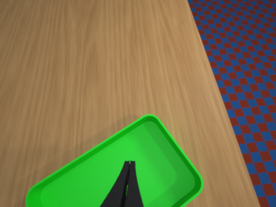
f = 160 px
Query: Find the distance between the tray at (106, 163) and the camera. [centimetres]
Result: Maybe 24.9 cm.
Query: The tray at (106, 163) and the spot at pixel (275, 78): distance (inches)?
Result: Estimated: 51.3 in.
